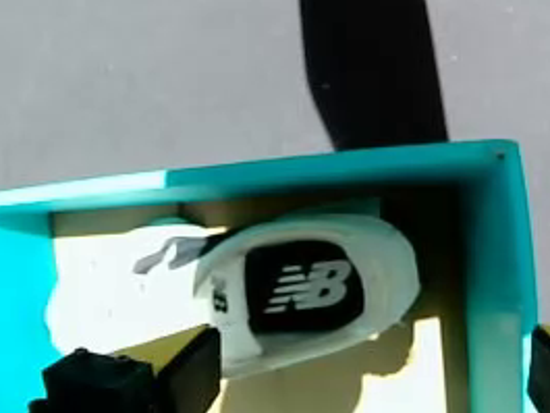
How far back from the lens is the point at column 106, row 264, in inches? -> I'd estimate 11.6 in.
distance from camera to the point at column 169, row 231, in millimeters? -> That's 320 mm.
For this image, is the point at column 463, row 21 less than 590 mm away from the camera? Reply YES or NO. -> YES
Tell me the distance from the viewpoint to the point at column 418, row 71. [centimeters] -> Maybe 30.3 cm.
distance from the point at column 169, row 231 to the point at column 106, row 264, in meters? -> Roughly 0.054 m in a straight line.
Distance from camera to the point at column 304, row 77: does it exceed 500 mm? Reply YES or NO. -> NO
